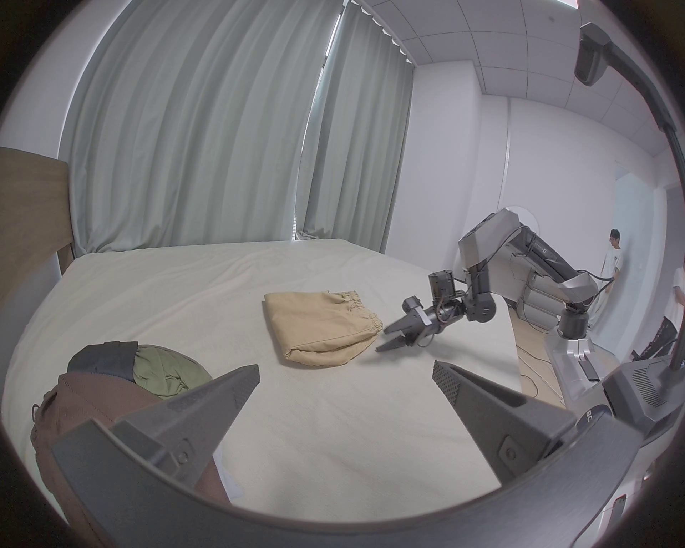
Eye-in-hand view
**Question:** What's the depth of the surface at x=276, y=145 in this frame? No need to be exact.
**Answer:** 1.03 m

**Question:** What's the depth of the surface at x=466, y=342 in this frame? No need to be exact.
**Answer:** 0.46 m

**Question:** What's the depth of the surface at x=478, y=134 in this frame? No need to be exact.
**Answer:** 1.72 m

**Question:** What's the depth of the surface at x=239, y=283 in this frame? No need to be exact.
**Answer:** 0.57 m

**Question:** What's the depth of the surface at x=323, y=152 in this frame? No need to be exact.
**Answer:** 1.28 m

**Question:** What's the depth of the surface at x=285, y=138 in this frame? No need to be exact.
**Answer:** 1.05 m

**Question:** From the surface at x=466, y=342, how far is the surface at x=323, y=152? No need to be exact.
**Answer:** 1.49 m

